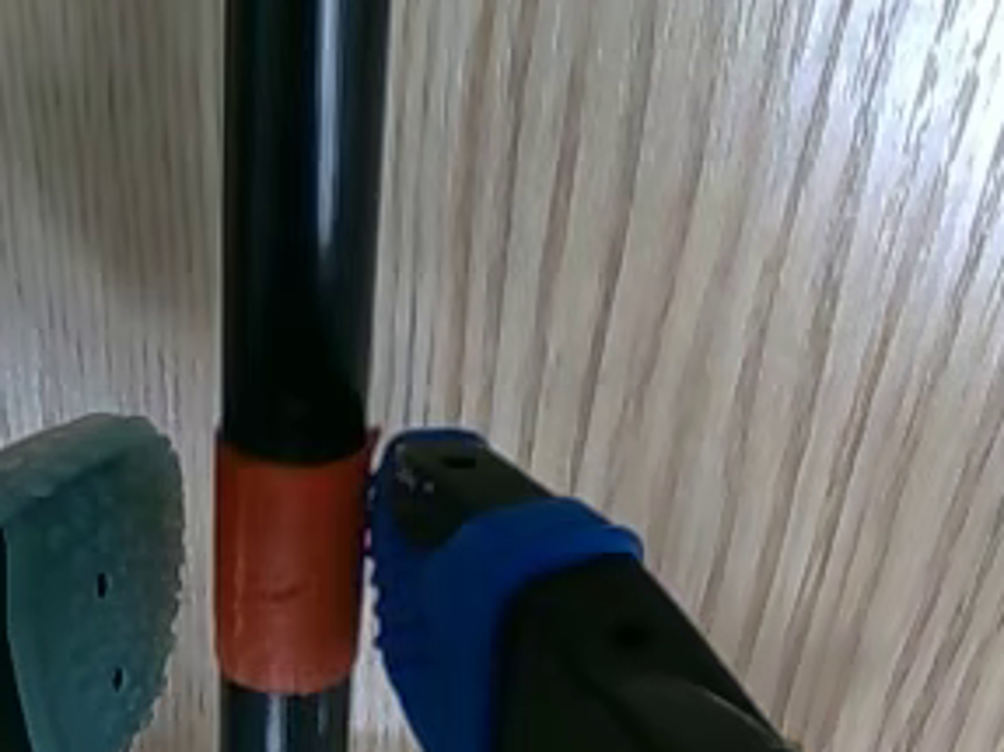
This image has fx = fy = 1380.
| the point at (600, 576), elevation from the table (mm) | 48 |
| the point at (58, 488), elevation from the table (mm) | 34 |
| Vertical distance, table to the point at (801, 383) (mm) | 0 |
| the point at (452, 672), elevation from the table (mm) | 46 |
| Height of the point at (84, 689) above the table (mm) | 38 |
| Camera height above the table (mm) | 115 |
